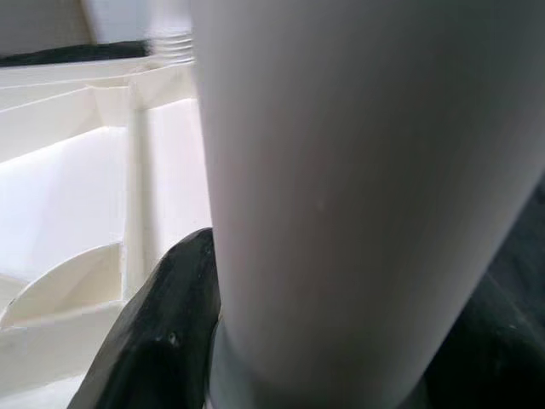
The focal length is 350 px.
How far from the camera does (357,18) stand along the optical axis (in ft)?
0.125

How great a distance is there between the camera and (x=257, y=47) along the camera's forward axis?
4.3 cm

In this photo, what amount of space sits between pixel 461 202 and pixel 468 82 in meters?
0.018

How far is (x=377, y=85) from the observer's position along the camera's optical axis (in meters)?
0.042

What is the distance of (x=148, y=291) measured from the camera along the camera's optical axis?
6.3cm

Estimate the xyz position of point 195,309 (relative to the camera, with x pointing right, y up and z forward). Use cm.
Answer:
(-1.4, -1.9, 6.1)

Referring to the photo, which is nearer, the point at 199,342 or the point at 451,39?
the point at 451,39

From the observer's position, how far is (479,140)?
0.045m

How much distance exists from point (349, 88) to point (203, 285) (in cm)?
4.3

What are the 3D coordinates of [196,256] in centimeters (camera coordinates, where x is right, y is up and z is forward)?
(-1.5, -1.1, 6.9)

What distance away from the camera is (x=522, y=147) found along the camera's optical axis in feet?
0.155

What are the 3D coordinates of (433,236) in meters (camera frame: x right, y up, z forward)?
(0.025, -0.006, 0.053)

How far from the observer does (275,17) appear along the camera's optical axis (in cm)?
4.0

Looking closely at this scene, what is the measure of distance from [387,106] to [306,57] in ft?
0.038

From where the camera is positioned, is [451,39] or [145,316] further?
[145,316]

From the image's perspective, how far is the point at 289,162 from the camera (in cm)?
4.8

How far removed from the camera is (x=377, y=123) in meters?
0.044
